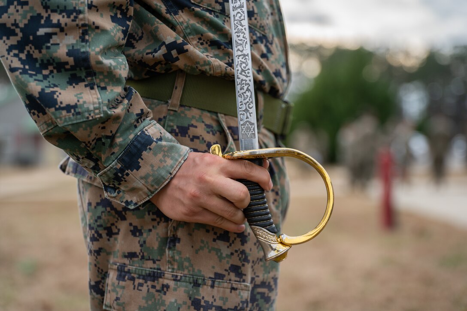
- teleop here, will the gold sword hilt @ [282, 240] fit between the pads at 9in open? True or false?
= true
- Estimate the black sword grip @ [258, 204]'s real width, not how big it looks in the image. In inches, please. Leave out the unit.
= 1.3
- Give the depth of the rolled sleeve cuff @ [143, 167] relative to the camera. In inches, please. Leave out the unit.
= 32.9
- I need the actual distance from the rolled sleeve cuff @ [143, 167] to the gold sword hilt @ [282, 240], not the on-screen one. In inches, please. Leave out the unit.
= 8.1
